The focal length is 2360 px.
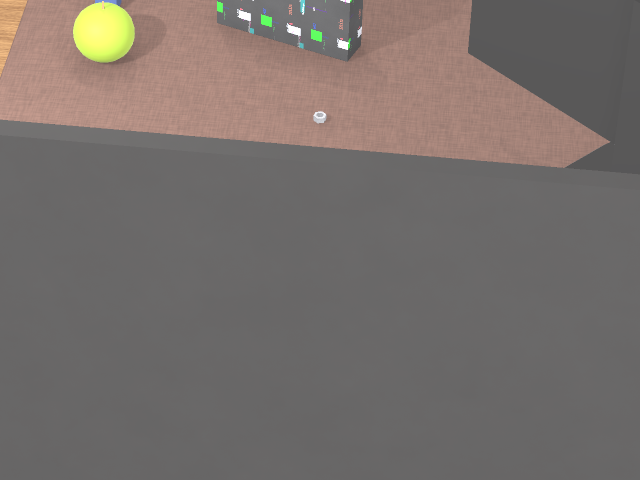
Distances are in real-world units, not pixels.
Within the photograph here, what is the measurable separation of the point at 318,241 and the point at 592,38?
677 millimetres

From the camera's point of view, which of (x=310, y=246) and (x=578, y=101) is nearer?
(x=310, y=246)

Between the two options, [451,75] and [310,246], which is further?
[451,75]

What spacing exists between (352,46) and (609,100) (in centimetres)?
37.7

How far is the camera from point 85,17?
2686 mm

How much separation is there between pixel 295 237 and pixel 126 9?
0.985 metres

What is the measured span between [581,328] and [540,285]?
56mm

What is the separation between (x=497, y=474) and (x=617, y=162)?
55.0cm

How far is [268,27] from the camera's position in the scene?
2758 millimetres

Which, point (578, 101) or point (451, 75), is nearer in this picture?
point (578, 101)

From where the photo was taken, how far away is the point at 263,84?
269.7cm

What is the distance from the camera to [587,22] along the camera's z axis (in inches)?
96.66

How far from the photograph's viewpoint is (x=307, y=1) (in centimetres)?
270.9

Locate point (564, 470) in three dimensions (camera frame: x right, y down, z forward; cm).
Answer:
(20.9, 19.7, 201.6)

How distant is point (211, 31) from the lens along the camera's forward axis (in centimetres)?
277.6

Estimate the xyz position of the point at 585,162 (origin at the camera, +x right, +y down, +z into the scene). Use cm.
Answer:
(29.1, -8.5, 258.5)

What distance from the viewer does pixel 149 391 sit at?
2.007 meters

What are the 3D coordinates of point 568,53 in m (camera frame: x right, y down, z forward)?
(0.263, -0.197, 2.498)

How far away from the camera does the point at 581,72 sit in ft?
8.187

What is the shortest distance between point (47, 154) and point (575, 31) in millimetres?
800

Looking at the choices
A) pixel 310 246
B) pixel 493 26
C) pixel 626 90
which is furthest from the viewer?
pixel 493 26

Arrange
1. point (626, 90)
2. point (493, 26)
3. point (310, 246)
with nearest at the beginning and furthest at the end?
point (310, 246)
point (626, 90)
point (493, 26)

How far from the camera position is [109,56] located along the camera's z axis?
2693 millimetres
